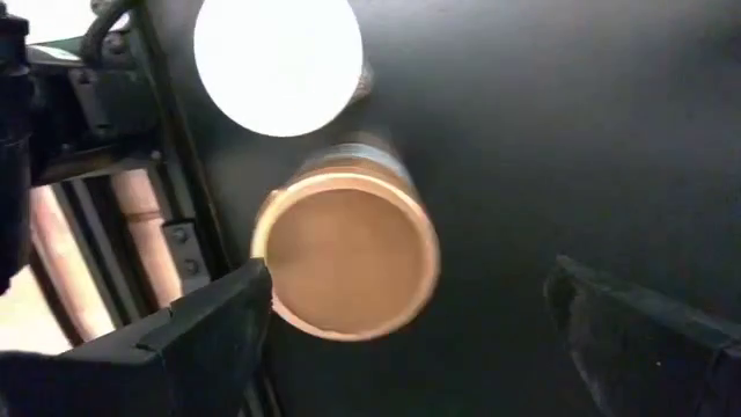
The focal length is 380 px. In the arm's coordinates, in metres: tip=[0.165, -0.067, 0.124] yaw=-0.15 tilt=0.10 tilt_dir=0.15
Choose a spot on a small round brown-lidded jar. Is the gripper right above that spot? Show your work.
Small round brown-lidded jar: pixel (345, 255)
Where the gripper would land: (404, 266)
Offset right in the image: about -0.018 m
Offset up in the image: about 0.003 m
Image right, in the arm's axes = (cos(yaw), sin(yaw)) = (cos(-0.15), sin(-0.15)) = (0.989, -0.149)
Image up, in the arm's axes = (-sin(yaw), cos(yaw)) = (0.149, 0.989)
Move = offset right * image right + offset up * image up = -0.018 * (0.989, -0.149) + 0.003 * (0.149, 0.989) = (-0.017, 0.006) m
New position = tip + move = (0.165, -0.067) + (-0.017, 0.006) = (0.148, -0.061) m
Distance to move = sqrt((-0.017)^2 + 0.006^2) = 0.018 m
Lined up (within 0.02 m)? 0.018 < 0.02, so yes
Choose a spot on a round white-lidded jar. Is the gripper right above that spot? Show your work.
Round white-lidded jar: pixel (278, 60)
Where the gripper would land: (404, 266)
Offset right in the image: about -0.035 m
Offset up in the image: about 0.060 m
Image right, in the arm's axes = (cos(yaw), sin(yaw)) = (cos(-0.15), sin(-0.15)) = (0.989, -0.149)
Image up, in the arm's axes = (-sin(yaw), cos(yaw)) = (0.149, 0.989)
Move = offset right * image right + offset up * image up = -0.035 * (0.989, -0.149) + 0.060 * (0.149, 0.989) = (-0.026, 0.065) m
New position = tip + move = (0.165, -0.067) + (-0.026, 0.065) = (0.139, -0.002) m
Distance to move = sqrt((-0.026)^2 + 0.065^2) = 0.070 m
Lined up (within 0.02 m)? 0.070 >= 0.02, so no
